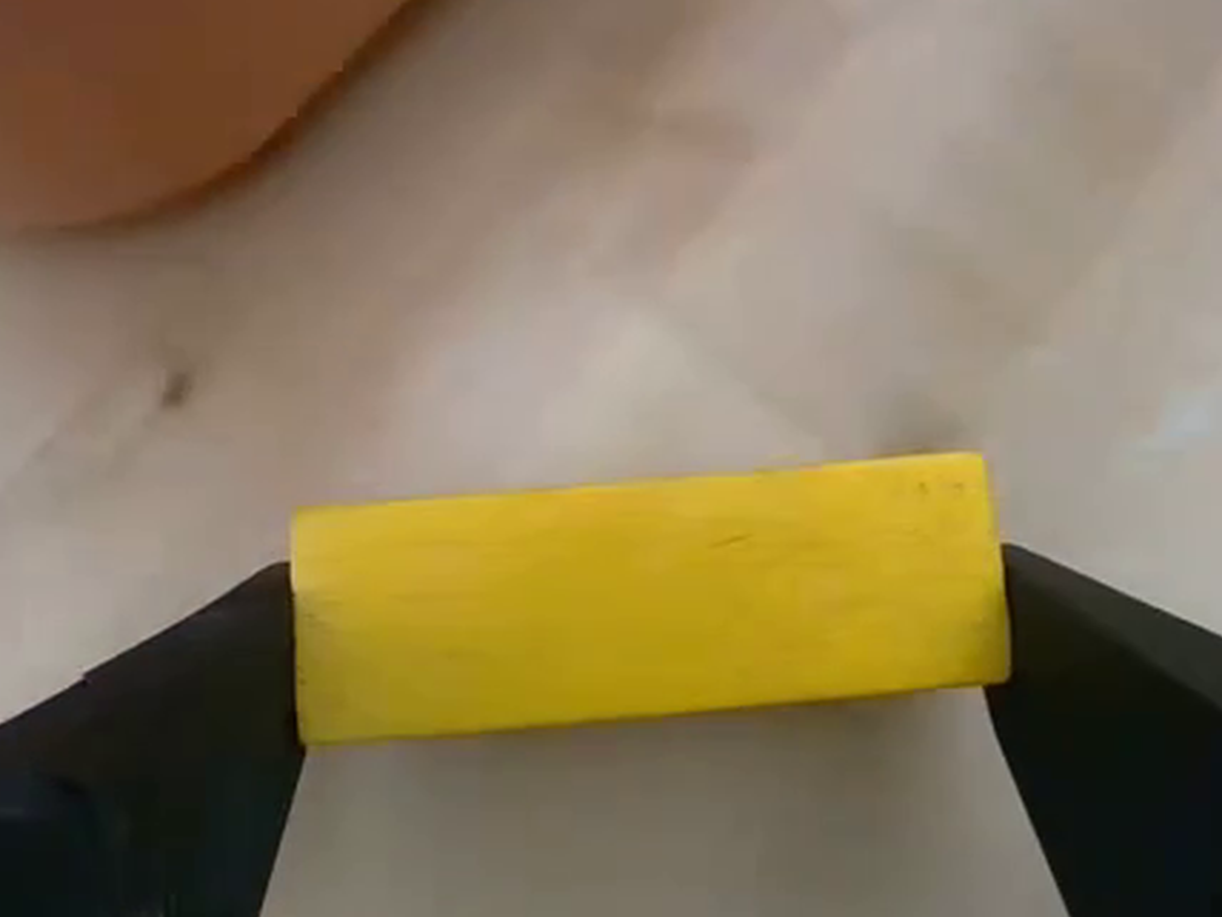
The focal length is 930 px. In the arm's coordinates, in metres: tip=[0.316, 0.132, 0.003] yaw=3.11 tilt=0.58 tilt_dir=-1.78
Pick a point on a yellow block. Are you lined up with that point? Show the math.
Yellow block: pixel (646, 598)
Spot straight below the gripper: (618, 619)
Offset right in the image ≈ 0.000 m
Offset up in the image ≈ 0.001 m
Image right, in the arm's axes = (cos(yaw), sin(yaw)) = (cos(3.11), sin(3.11)) = (-1.000, 0.032)
Image up, in the arm's axes = (-sin(yaw), cos(yaw)) = (-0.032, -1.000)
Move = offset right × image right + offset up × image up = 0.000 × (-1.000, 0.032) + 0.001 × (-0.032, -1.000) = (0.000, -0.001) m
New position = tip + move = (0.316, 0.132) + (0.000, -0.001) = (0.316, 0.131) m
Length of the move = √(0.000² + (-0.001)²) = 0.001 m
Lined up (within 0.02 m)? 0.001 < 0.02, so yes
